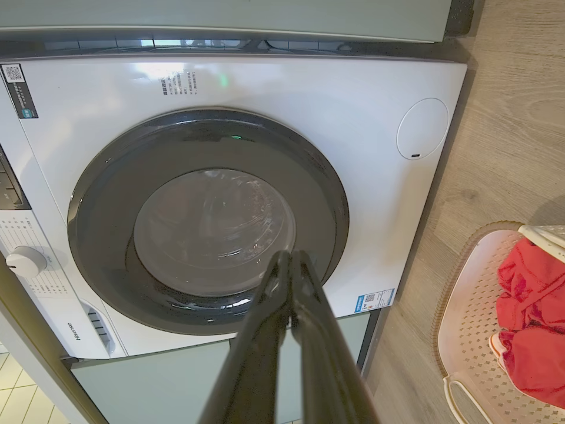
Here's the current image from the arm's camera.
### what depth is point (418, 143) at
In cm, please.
The depth is 55.3cm.

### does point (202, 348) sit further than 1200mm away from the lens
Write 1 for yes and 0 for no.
0

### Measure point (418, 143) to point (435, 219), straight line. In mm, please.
About 197mm.

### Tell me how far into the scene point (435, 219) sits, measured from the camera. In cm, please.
Around 65.1cm.

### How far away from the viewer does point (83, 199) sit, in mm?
Point (83, 199) sits about 436mm away.

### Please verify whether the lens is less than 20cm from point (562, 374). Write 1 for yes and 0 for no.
0

